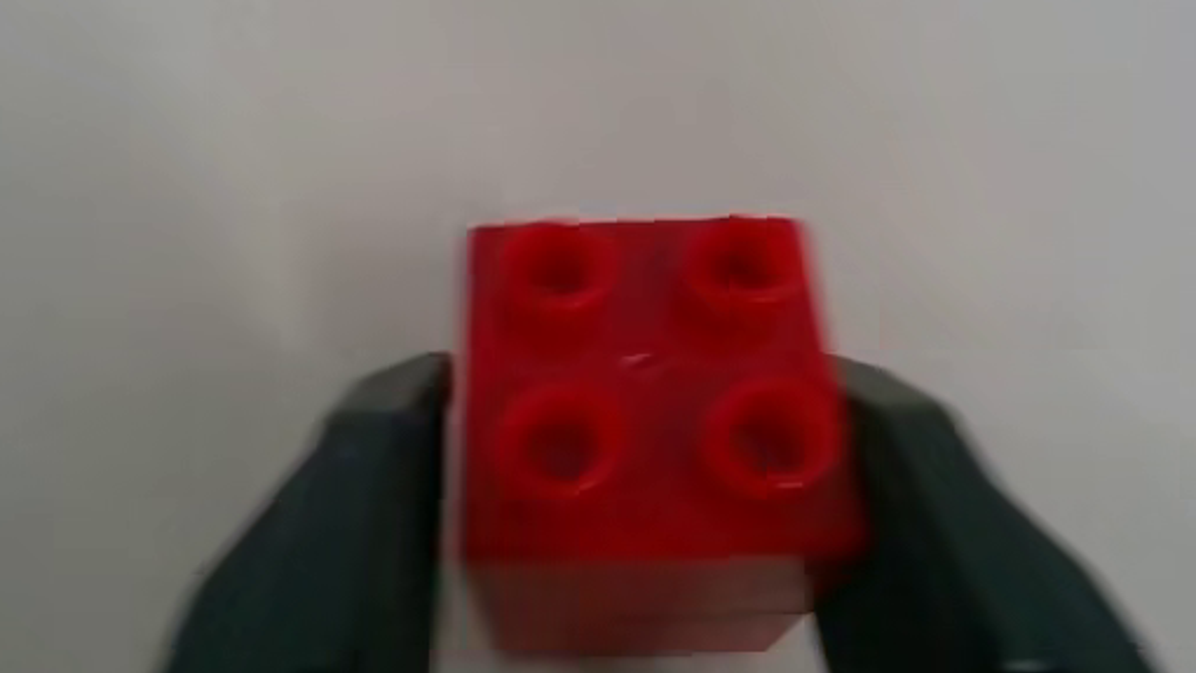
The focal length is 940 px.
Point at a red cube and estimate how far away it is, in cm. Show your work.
Position in the image: (650, 418)
Opposite edges: (462, 441), (847, 432)
Size in the image = √((847 - 462)² + (441 - 432)²) = 385 px
True size ≈ 3.2 cm
Distance from the camera = focal length × true size / size in the image = 940 × 3.2 / 385 = 7.8 cm
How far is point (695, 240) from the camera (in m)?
0.08
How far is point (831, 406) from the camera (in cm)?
7.7
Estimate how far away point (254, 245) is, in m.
0.13
